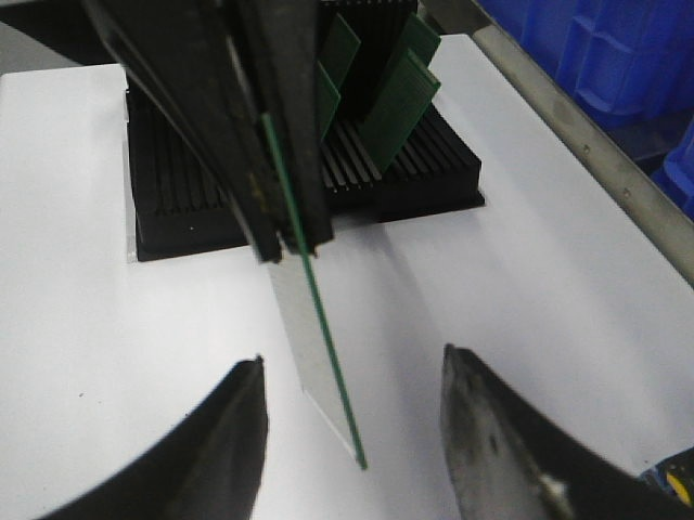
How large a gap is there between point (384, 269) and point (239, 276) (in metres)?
0.098

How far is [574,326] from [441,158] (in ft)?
0.488

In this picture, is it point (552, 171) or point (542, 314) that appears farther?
point (552, 171)

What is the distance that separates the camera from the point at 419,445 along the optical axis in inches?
11.47

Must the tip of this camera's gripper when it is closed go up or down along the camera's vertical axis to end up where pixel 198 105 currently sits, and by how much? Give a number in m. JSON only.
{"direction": "up", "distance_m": 0.065}

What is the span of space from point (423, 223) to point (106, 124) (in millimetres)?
273

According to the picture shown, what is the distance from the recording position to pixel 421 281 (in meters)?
0.361

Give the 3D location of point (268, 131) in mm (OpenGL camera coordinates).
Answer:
(-19, 27, -122)

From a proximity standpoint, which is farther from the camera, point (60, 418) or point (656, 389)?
point (656, 389)

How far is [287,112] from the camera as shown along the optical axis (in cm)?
12.7

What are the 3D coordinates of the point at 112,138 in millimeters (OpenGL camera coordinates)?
(-193, 89, -431)

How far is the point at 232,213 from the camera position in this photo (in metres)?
0.358

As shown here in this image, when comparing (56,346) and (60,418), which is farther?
(56,346)

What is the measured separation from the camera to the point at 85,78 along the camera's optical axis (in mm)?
477

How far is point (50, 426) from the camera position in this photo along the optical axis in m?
0.283

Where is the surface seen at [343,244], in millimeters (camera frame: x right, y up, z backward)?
(-6, 3, -376)

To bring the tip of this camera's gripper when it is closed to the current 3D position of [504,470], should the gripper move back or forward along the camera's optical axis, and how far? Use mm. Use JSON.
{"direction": "back", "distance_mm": 40}

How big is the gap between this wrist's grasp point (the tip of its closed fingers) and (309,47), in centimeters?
8.0

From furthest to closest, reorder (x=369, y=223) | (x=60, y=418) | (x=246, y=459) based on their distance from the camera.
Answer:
(x=369, y=223), (x=60, y=418), (x=246, y=459)

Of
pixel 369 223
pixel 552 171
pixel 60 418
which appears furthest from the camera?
pixel 552 171

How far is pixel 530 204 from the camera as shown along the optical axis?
414mm

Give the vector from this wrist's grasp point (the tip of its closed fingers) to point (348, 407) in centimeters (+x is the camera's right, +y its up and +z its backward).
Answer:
(-0.1, -1.1, -2.6)

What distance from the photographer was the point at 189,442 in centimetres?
8.1

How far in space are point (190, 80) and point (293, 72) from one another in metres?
0.024

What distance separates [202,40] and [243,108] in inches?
0.67

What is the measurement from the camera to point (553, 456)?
74 millimetres

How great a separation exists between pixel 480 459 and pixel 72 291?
317 mm
